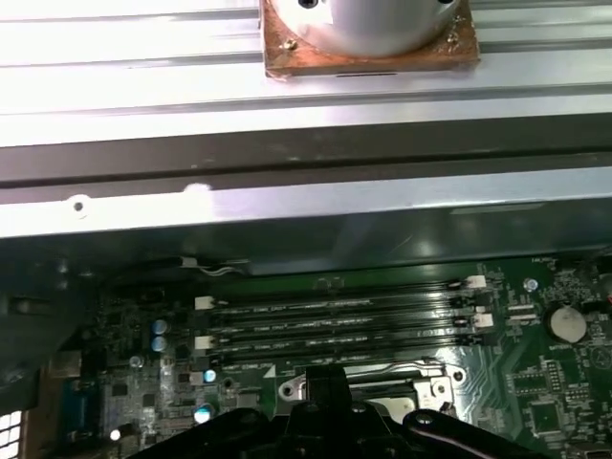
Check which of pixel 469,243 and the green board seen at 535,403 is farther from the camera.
the green board seen at 535,403
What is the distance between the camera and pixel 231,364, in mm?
206 millimeters
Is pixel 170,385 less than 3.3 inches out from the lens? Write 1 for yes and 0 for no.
0
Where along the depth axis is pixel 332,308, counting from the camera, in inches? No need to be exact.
8 inches
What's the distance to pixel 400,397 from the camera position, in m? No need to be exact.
0.20 meters
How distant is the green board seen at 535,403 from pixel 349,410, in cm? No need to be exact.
15 centimeters
